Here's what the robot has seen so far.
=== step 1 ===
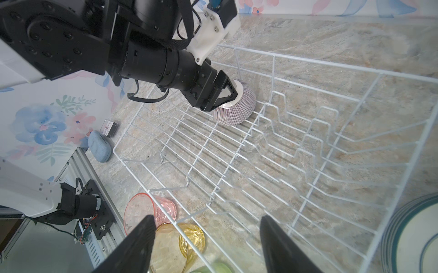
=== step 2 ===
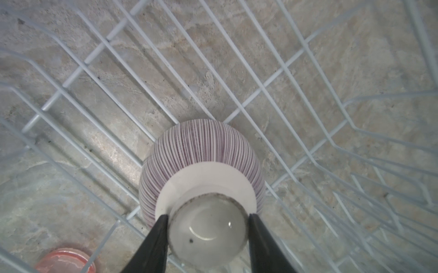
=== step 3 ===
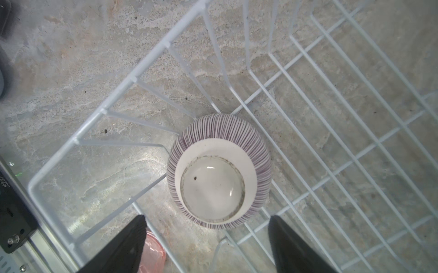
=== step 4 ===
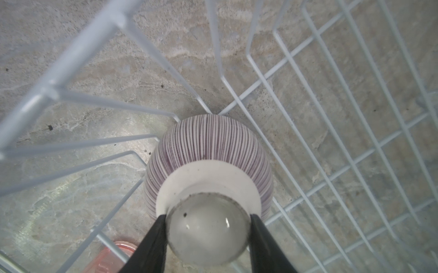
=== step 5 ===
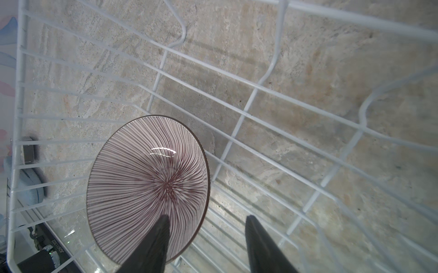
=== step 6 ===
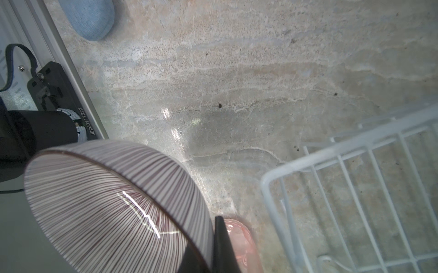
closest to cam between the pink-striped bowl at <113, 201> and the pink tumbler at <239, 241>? the pink-striped bowl
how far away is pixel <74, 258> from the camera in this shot 4.1 in
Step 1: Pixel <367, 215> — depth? 9.4 in
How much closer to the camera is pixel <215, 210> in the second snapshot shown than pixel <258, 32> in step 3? 3.7 in
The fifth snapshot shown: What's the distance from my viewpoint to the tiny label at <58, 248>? 14.5 in
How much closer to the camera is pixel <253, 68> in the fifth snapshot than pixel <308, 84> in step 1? 7.4 in
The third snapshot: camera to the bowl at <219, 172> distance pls 4.5 in
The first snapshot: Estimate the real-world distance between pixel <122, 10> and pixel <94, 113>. 25.7 in
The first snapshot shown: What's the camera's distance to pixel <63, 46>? 5.5 in
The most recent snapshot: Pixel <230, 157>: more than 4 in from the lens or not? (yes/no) yes
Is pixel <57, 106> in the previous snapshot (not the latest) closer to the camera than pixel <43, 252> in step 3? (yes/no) no
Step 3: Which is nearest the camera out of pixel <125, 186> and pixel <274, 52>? pixel <274, 52>
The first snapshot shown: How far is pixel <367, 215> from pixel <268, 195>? 5.7 in
